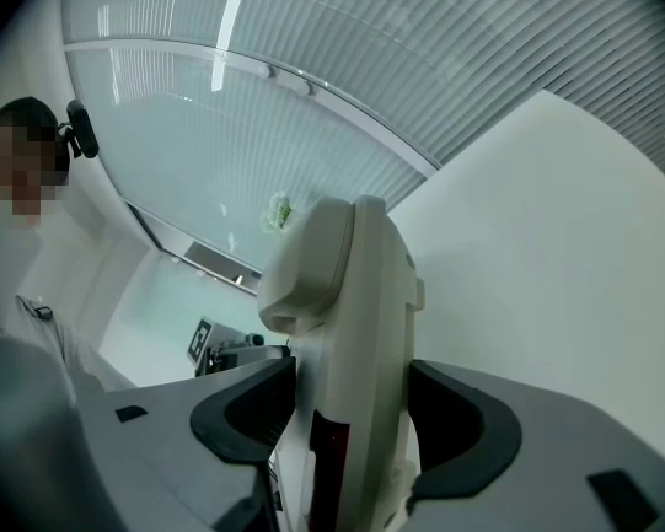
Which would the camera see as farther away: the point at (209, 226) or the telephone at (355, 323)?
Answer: The point at (209, 226)
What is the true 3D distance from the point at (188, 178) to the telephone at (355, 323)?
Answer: 90.5 cm
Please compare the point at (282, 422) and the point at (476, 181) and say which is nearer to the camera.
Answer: The point at (282, 422)
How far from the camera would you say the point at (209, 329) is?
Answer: 20.7 cm
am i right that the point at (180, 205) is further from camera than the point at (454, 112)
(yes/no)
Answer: Yes
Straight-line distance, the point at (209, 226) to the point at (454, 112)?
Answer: 109.7 cm
